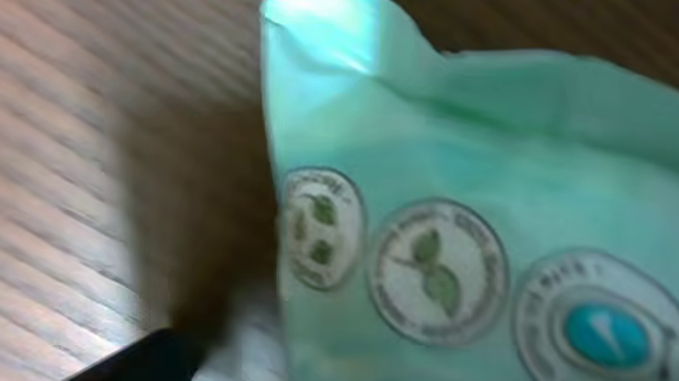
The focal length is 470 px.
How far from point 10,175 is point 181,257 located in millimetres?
34

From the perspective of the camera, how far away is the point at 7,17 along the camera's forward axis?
0.08m

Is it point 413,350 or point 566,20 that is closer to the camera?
point 413,350

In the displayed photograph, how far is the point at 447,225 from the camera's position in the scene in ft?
0.15

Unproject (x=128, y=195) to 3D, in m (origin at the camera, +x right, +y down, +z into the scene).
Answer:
(-0.039, 0.001, 0.091)

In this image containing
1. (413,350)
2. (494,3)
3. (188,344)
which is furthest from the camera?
(188,344)

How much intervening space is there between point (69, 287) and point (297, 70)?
0.224ft

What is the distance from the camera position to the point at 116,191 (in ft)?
0.30

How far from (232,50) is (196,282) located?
0.05 metres

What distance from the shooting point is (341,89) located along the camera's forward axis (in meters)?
0.06

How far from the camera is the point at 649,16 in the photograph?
77mm

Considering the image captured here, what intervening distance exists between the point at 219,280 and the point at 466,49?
6.5 cm

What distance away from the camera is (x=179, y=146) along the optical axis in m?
0.09

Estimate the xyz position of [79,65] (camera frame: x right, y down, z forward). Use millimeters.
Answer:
(-45, -22, 85)

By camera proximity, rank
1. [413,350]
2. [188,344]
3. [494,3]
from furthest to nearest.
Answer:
[188,344]
[494,3]
[413,350]

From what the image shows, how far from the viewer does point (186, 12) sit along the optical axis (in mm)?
81

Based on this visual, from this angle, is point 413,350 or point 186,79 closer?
point 413,350

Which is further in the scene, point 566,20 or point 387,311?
point 566,20

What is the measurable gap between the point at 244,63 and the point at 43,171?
0.04m

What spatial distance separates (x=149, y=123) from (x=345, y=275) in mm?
54

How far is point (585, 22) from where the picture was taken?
3.06 inches

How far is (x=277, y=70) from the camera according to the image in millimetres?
67

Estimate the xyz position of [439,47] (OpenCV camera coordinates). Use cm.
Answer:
(1.8, -2.5, 8.0)
